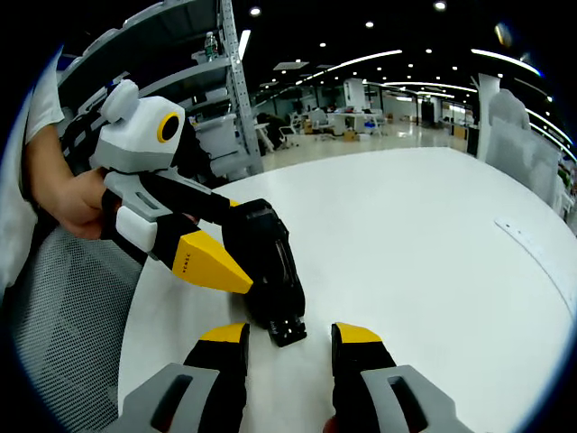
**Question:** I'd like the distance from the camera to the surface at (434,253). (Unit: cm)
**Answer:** ~18 cm

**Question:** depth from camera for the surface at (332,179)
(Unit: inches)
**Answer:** ~16 in

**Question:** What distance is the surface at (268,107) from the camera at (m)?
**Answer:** ~4.93 m

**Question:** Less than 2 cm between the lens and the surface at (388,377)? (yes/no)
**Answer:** No

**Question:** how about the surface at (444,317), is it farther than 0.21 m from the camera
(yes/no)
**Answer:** No

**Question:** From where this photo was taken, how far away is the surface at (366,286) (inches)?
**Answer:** ~7 in

